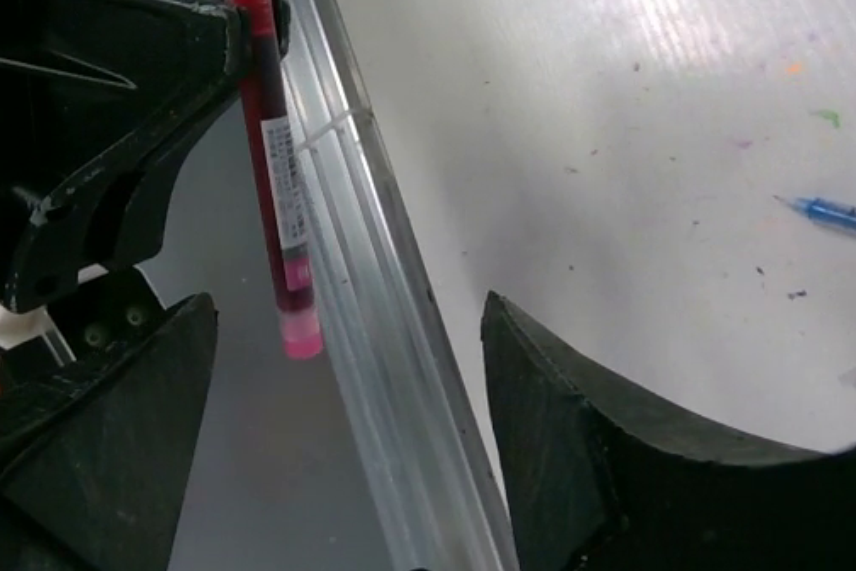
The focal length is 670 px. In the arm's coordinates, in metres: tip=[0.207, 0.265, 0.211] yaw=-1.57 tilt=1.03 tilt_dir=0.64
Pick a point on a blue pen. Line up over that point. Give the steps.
Blue pen: at (850, 218)
Where the gripper would land: (686, 233)
Offset right in the image ≈ 0.059 m
Offset up in the image ≈ 0.011 m
Image right, in the arm's axes = (cos(yaw), sin(yaw)) = (cos(-1.57), sin(-1.57)) = (0.001, -1.000)
Image up, in the arm's axes = (-sin(yaw), cos(yaw)) = (1.000, 0.001)
Move = offset right × image right + offset up × image up = 0.059 × (0.001, -1.000) + 0.011 × (1.000, 0.001) = (0.011, -0.059) m
New position = tip + move = (0.207, 0.265) + (0.011, -0.059) = (0.218, 0.206) m
Distance to move = √(0.011² + (-0.059)²) = 0.060 m
Lined up already (within 0.02 m)? 0.060 ≥ 0.02, so no
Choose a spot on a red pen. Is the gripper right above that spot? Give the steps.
Red pen: at (267, 145)
Where the gripper would land: (686, 233)
Offset right in the image ≈ -0.009 m
Offset up in the image ≈ 0.036 m
Image right, in the arm's axes = (cos(yaw), sin(yaw)) = (cos(-1.57), sin(-1.57)) = (0.001, -1.000)
Image up, in the arm's axes = (-sin(yaw), cos(yaw)) = (1.000, 0.001)
Move = offset right × image right + offset up × image up = -0.009 × (0.001, -1.000) + 0.036 × (1.000, 0.001) = (0.036, 0.009) m
New position = tip + move = (0.207, 0.265) + (0.036, 0.009) = (0.243, 0.274) m
Distance to move = √(0.036² + 0.009²) = 0.037 m
Lined up (within 0.02 m)? 0.037 ≥ 0.02, so no
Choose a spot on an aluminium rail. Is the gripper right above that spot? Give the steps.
Aluminium rail: at (359, 247)
Where the gripper would land: (686, 233)
Offset right in the image ≈ -0.202 m
Offset up in the image ≈ -0.027 m
Image right, in the arm's axes = (cos(yaw), sin(yaw)) = (cos(-1.57), sin(-1.57)) = (0.001, -1.000)
Image up, in the arm's axes = (-sin(yaw), cos(yaw)) = (1.000, 0.001)
Move = offset right × image right + offset up × image up = -0.202 × (0.001, -1.000) + (-0.027) × (1.000, 0.001) = (-0.027, 0.202) m
New position = tip + move = (0.207, 0.265) + (-0.027, 0.202) = (0.180, 0.467) m
Distance to move = √((-0.027)² + 0.202²) = 0.204 m
Lined up (within 0.02 m)? 0.204 ≥ 0.02, so no
